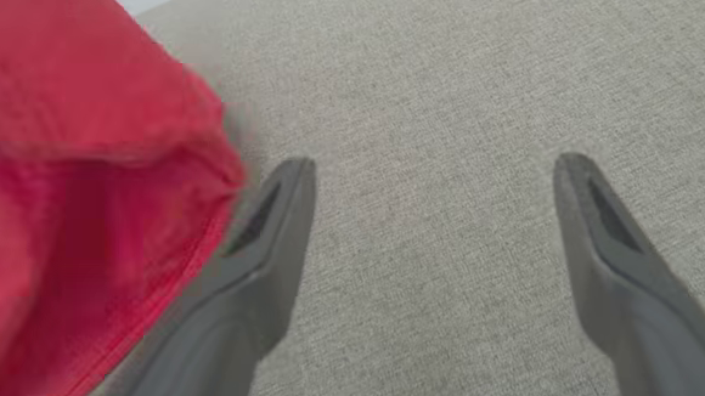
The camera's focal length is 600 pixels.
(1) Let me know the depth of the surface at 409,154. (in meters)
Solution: It's about 0.255 m away.
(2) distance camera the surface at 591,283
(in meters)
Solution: Close to 0.085 m.
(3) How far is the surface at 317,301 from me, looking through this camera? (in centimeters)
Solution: 22.8 cm.
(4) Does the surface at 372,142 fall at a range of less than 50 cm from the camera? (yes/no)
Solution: Yes
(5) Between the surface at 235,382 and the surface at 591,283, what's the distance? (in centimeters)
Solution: About 5.1 cm.
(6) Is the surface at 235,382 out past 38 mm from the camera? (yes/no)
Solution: Yes
